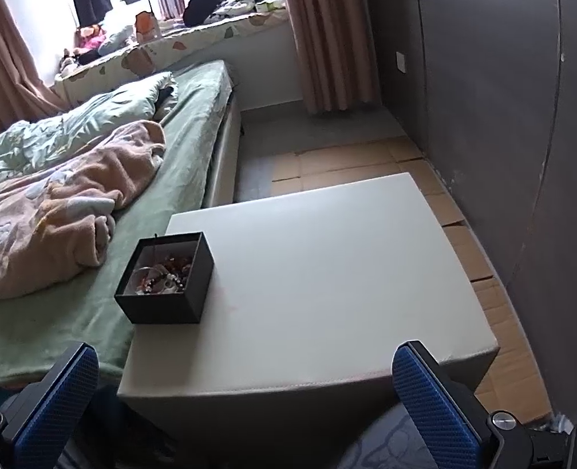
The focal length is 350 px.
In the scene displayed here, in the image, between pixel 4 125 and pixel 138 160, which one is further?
pixel 4 125

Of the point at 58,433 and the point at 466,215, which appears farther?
the point at 466,215

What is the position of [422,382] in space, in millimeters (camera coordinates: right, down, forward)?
(42, 44, 95)

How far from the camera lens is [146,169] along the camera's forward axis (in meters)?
0.743

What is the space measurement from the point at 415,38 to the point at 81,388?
1.448 meters

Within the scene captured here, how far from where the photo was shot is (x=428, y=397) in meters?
0.090

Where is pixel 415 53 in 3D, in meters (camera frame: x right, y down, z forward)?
(0.523, -0.712, 1.209)

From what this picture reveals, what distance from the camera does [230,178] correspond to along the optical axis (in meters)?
1.263

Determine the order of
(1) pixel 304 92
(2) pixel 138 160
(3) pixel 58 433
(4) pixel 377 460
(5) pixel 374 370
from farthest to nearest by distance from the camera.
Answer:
(1) pixel 304 92 → (2) pixel 138 160 → (5) pixel 374 370 → (4) pixel 377 460 → (3) pixel 58 433

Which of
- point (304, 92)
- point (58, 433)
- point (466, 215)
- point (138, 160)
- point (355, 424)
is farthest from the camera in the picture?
point (304, 92)

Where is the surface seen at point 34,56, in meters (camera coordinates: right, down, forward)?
(-1.575, -1.173, 1.610)

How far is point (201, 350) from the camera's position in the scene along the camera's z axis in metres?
0.392

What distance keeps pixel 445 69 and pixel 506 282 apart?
694mm

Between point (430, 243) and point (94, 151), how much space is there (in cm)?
74.7

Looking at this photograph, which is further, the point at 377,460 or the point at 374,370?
the point at 374,370

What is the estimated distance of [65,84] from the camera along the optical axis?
1.726 meters

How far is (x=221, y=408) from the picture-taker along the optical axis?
1.170ft

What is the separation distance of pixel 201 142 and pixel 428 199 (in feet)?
2.659

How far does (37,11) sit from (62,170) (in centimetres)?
201.1

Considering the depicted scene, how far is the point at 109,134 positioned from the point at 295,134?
3.471 feet

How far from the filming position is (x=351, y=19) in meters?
1.542

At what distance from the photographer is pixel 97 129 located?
0.971 meters

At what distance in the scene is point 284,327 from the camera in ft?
1.318
